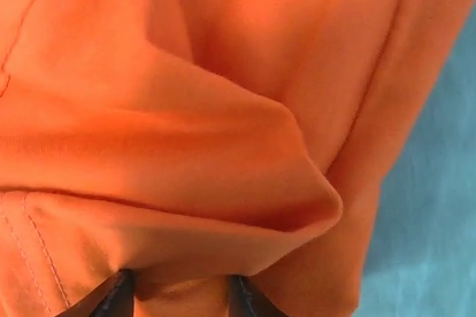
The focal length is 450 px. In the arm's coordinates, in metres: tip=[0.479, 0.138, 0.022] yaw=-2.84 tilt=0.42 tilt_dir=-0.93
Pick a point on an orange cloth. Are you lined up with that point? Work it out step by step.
Orange cloth: at (46, 122)
Where the gripper would land: (179, 279)
Gap right in the picture ≈ -0.041 m
Gap up in the picture ≈ 0.049 m
Picture right, in the arm's axes = (cos(yaw), sin(yaw)) = (cos(-2.84), sin(-2.84)) = (-0.955, -0.297)
Picture up, in the arm's axes = (-sin(yaw), cos(yaw)) = (0.297, -0.955)
Move = gap right × picture right + gap up × picture up = -0.041 × (-0.955, -0.297) + 0.049 × (0.297, -0.955) = (0.054, -0.035) m
New position = tip + move = (0.479, 0.138) + (0.054, -0.035) = (0.533, 0.103) m
Distance to move = √(0.054² + (-0.035)²) = 0.064 m
Lined up (within 0.02 m)? 0.064 ≥ 0.02, so no
